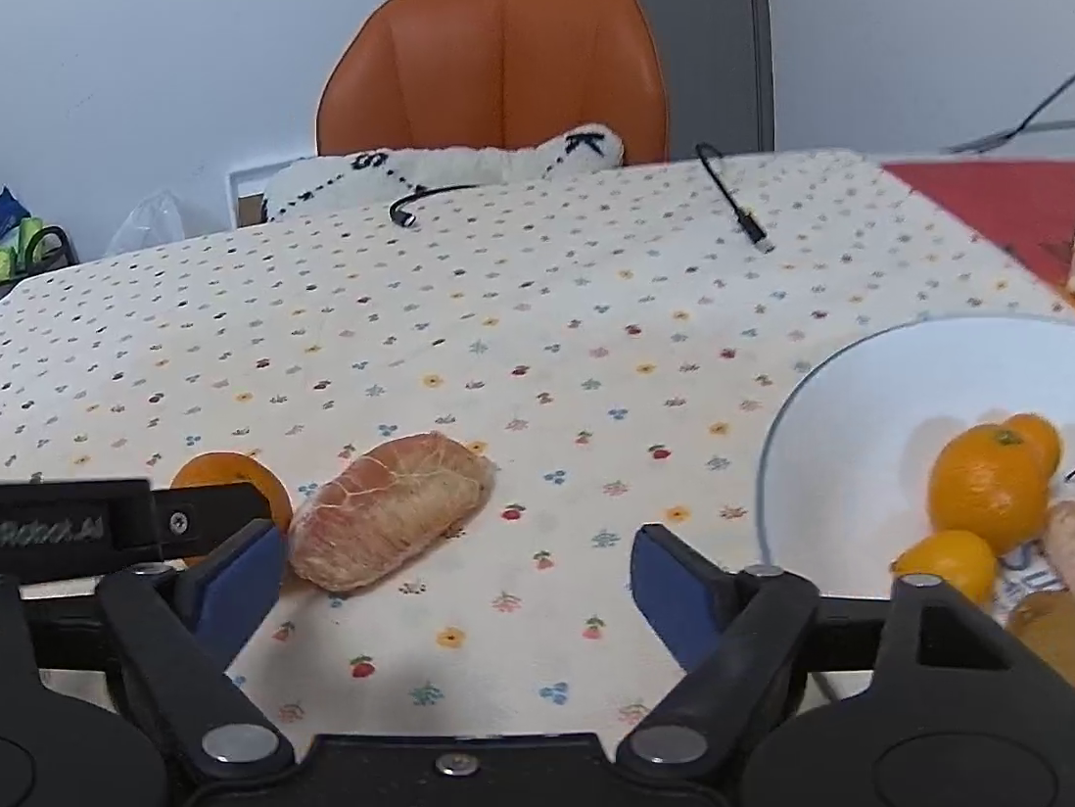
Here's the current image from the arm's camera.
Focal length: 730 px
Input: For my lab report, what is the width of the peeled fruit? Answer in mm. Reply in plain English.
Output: 37 millimeters or so.
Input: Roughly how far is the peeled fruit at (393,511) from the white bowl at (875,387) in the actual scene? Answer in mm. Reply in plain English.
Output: About 157 millimeters.
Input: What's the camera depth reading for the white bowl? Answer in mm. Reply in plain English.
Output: Depth: 206 millimeters.
